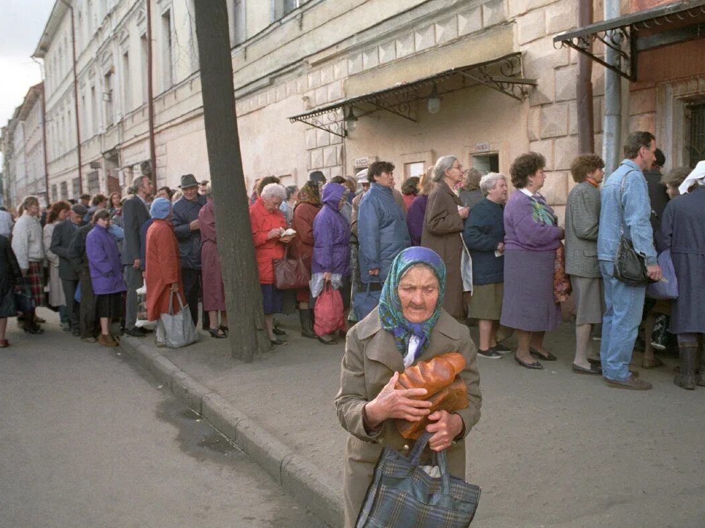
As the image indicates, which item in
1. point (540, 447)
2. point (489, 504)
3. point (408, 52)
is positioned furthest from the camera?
point (408, 52)

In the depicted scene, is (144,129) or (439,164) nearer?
(439,164)

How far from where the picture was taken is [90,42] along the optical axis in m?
34.6

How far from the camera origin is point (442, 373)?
2458mm

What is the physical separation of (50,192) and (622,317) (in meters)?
51.4

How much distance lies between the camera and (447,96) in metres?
11.1

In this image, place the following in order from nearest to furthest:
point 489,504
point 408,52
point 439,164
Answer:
point 489,504 → point 439,164 → point 408,52

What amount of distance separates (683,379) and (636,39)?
3.93m

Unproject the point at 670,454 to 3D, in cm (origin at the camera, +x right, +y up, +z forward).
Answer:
(200, -120, 444)

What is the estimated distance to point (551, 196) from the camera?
9.30m

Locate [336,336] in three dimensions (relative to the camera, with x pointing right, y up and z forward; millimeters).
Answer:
(-187, -880, 8601)

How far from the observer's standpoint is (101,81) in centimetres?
3257

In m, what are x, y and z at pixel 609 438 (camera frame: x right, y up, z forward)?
(1.74, -1.18, 4.77)

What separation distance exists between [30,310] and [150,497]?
23.8 feet

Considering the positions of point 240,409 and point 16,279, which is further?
point 16,279

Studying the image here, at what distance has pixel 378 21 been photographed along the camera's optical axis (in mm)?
12521

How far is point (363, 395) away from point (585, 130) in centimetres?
680

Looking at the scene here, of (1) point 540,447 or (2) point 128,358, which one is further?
(2) point 128,358

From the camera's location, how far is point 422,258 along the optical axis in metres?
2.63

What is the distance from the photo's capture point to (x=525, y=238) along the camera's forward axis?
6.63 m

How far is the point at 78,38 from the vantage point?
1487 inches

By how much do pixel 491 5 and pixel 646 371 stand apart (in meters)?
5.84

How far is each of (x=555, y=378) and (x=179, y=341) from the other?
179 inches
